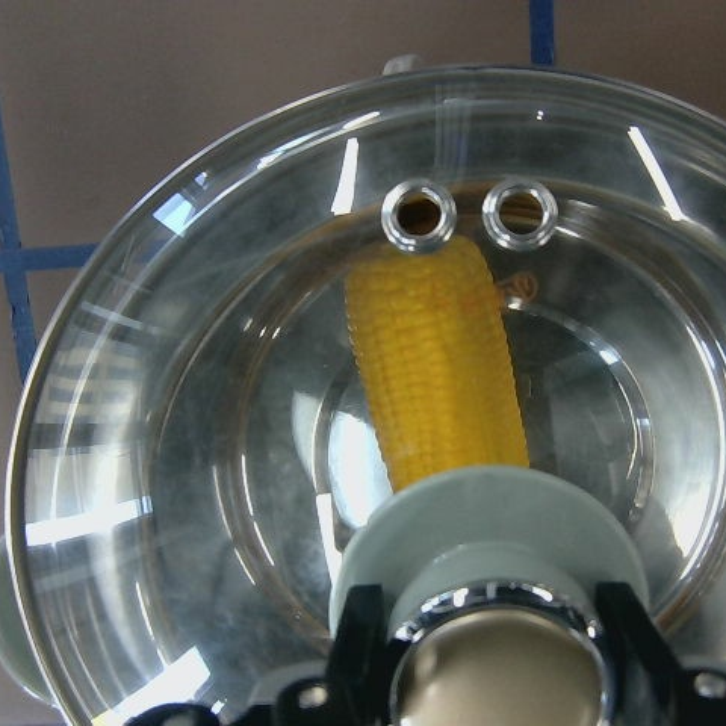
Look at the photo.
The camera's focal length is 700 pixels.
**Is moving up or moving down in the wrist cam view what aims the gripper at the long yellow corn cob? Reply in plain English.**
In this camera frame, the fingers aim at the long yellow corn cob once they move up.

**What distance along the pointing axis separates the jaws from the long yellow corn cob in metres? Reply in plain English.**
The forward distance from the fingertips along the tool axis to the long yellow corn cob is 0.066 metres.

**Tell me whether the long yellow corn cob sits left of the fingers. Write 1 for yes and 0 for no.**
1

